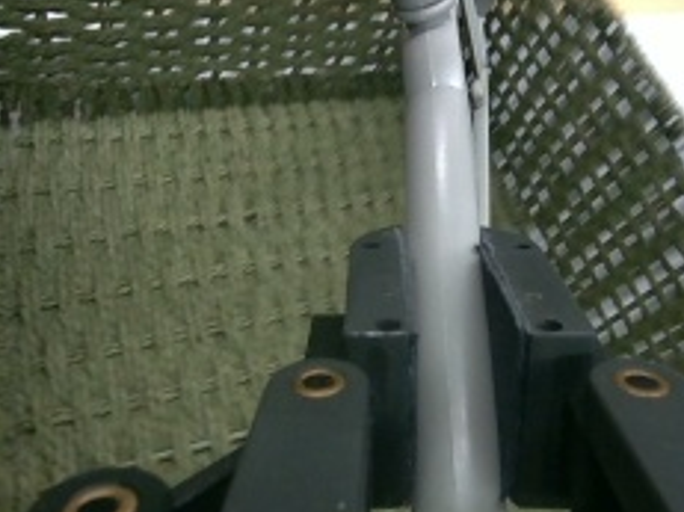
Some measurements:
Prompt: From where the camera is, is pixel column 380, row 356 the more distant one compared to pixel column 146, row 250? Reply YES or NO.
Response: NO.

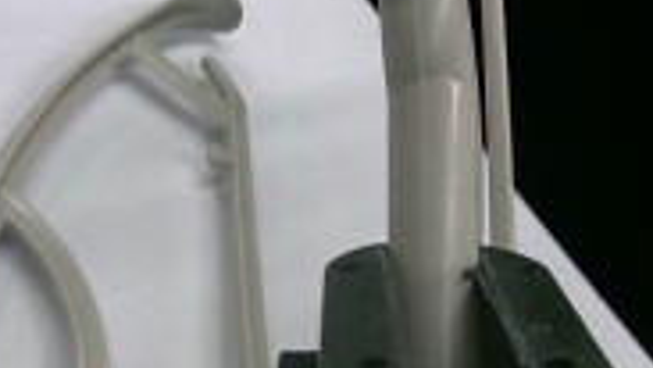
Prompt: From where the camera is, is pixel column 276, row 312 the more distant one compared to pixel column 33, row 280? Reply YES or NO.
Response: YES.

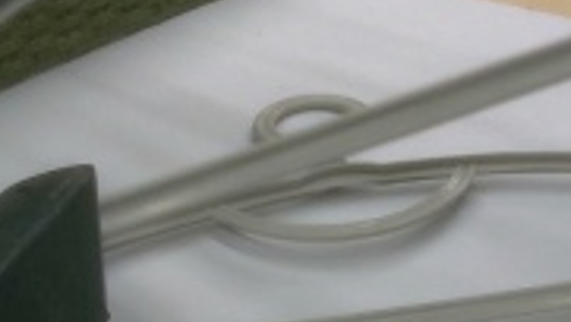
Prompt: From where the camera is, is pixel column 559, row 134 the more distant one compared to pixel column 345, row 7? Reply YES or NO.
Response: NO.

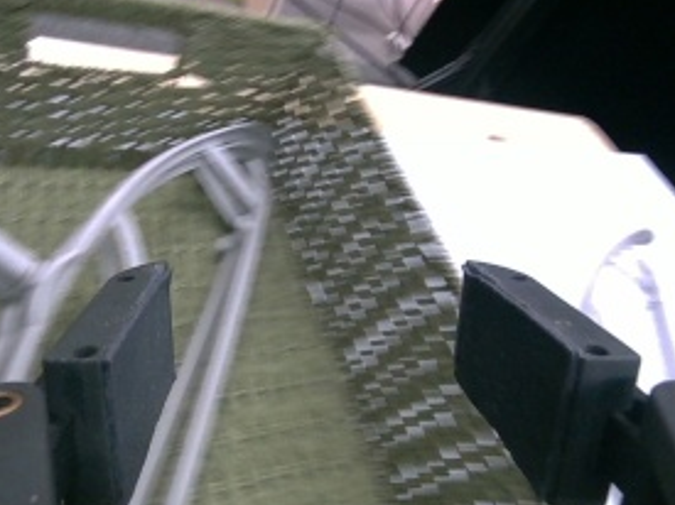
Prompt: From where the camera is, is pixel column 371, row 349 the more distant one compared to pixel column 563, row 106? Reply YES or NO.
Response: NO.

